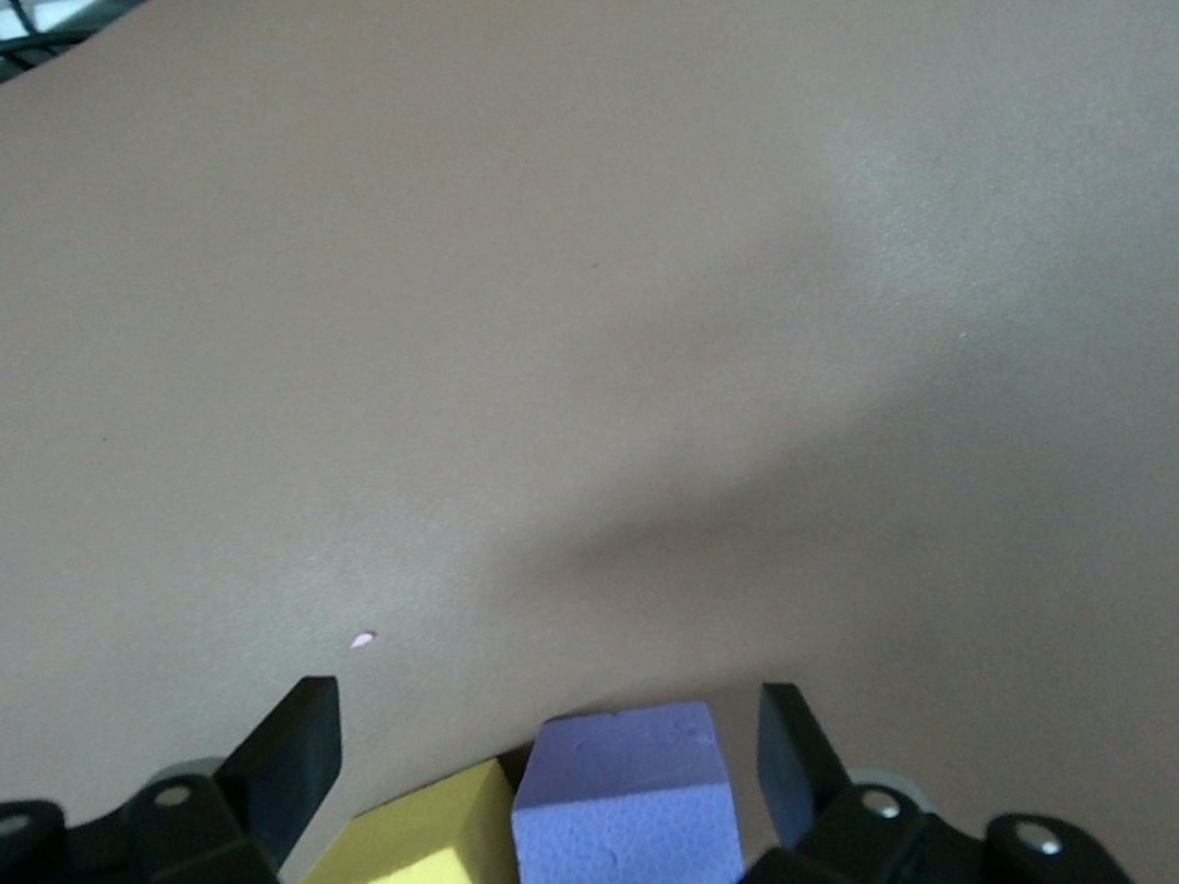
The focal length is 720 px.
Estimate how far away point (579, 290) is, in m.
0.252
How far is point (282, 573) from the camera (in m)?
0.257
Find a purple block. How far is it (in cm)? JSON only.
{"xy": [627, 794], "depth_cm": 19.2}
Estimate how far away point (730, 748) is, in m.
0.249
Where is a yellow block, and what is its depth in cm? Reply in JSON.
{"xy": [433, 829], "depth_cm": 21.3}
